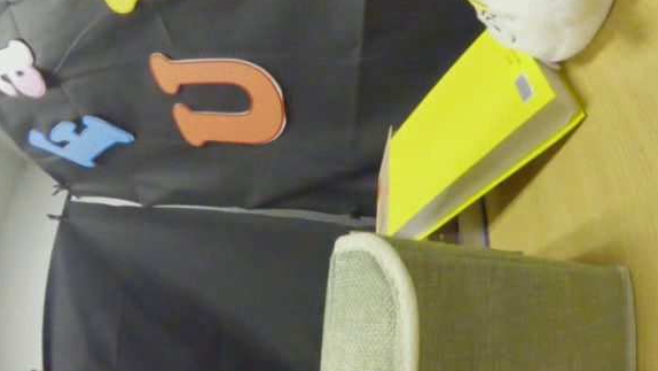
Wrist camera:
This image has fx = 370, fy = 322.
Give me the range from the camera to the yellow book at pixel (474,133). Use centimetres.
31.3 cm
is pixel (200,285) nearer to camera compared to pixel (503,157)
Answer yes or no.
no
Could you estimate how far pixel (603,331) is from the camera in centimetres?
13.3 cm
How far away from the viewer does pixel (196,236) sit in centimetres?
106.5 cm
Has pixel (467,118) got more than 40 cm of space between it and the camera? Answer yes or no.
no
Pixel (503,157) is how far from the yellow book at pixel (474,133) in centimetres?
4.4 cm
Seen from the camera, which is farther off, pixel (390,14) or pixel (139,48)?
pixel (139,48)
